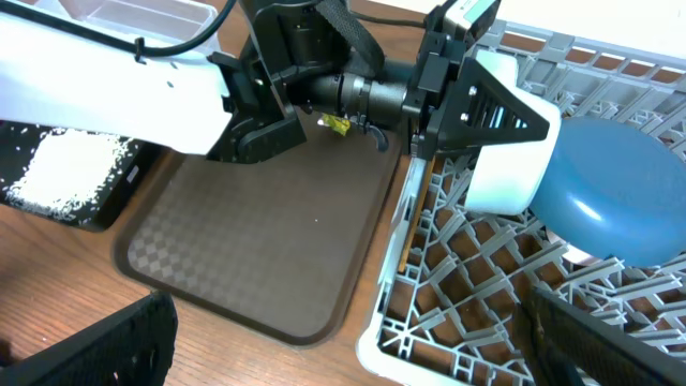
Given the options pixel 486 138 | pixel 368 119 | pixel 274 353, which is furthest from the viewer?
pixel 274 353

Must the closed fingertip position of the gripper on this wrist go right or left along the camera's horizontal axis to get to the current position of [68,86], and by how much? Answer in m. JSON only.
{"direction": "left", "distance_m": 0.151}

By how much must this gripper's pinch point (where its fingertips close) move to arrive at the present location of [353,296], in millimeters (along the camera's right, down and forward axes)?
(16, 89, 313)

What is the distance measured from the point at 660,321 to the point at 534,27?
40.1 cm

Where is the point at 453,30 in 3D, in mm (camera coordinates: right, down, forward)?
(89, -125, 268)

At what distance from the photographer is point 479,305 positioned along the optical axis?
402 millimetres

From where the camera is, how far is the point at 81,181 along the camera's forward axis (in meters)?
0.474

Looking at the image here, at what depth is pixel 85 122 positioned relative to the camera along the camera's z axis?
209 millimetres

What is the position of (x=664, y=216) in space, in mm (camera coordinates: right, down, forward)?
(321, 25, 342)

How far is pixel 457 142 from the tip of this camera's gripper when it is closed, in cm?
18.7

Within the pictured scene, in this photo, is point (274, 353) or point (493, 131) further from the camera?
point (274, 353)

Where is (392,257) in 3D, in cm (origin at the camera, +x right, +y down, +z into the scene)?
(5.6, 7.0, 36.8)

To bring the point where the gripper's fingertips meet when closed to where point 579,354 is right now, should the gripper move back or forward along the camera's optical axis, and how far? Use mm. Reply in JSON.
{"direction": "back", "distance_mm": 23}

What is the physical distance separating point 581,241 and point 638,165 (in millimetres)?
111

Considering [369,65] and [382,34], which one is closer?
[369,65]

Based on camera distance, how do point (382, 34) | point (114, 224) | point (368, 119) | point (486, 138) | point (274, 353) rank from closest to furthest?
point (486, 138) → point (368, 119) → point (274, 353) → point (114, 224) → point (382, 34)

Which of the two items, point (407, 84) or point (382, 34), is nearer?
point (407, 84)

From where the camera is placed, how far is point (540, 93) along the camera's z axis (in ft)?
1.800

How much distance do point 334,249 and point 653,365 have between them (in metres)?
0.382

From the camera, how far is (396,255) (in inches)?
14.45

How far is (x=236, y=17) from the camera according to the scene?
63.9cm

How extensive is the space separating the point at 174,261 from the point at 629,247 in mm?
502

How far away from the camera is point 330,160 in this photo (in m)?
0.494

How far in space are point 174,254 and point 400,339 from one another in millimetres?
290

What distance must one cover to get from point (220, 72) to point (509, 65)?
325mm

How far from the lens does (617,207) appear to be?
346 mm

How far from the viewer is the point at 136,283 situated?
41.2 centimetres
